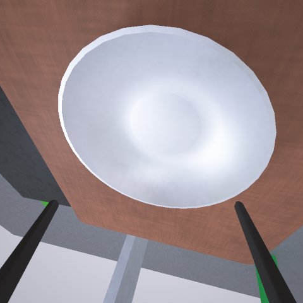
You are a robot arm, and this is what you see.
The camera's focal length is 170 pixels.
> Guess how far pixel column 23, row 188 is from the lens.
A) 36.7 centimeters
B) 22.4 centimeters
A
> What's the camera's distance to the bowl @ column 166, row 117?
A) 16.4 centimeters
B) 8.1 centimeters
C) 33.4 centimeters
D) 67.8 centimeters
A
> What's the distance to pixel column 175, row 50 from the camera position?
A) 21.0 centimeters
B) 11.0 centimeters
B
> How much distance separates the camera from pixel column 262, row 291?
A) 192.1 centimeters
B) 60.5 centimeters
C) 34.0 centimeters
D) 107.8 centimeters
A
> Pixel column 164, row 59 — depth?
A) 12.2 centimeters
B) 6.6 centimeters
A
